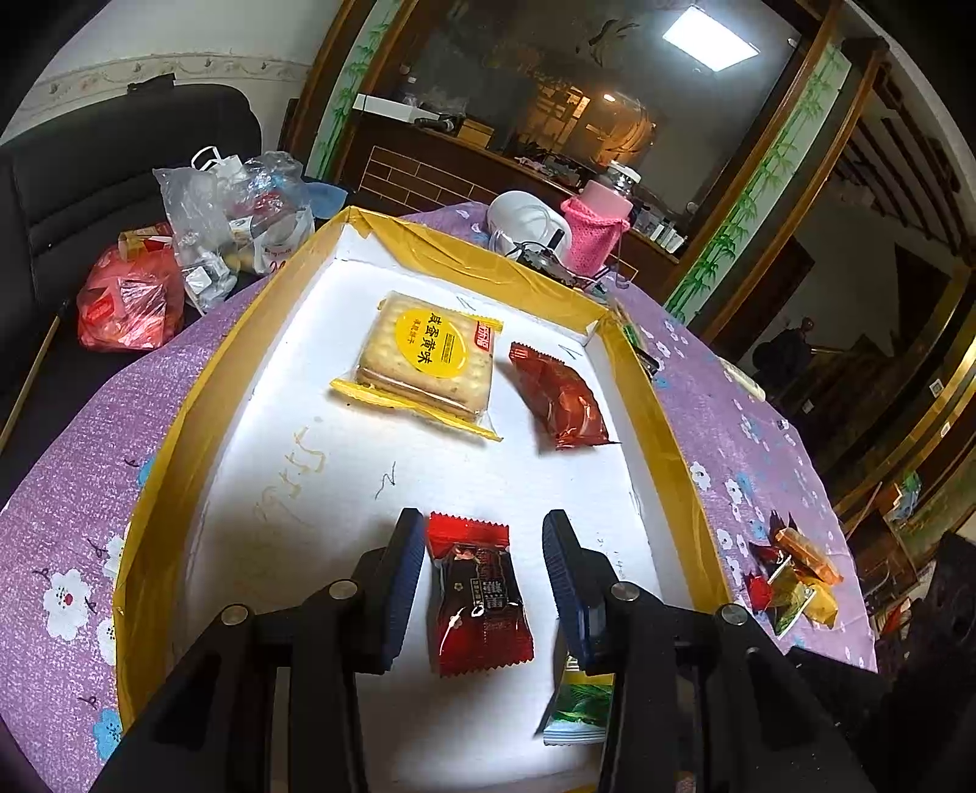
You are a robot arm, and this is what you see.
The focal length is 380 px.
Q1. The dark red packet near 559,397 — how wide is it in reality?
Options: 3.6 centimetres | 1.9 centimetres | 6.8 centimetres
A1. 3.6 centimetres

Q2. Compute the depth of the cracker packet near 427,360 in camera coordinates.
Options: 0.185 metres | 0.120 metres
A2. 0.185 metres

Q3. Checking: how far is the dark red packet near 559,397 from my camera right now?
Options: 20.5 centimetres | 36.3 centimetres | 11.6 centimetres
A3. 20.5 centimetres

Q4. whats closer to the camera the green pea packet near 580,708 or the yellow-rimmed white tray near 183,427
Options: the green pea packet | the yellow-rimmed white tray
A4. the yellow-rimmed white tray

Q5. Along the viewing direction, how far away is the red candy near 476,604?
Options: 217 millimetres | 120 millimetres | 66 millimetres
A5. 120 millimetres

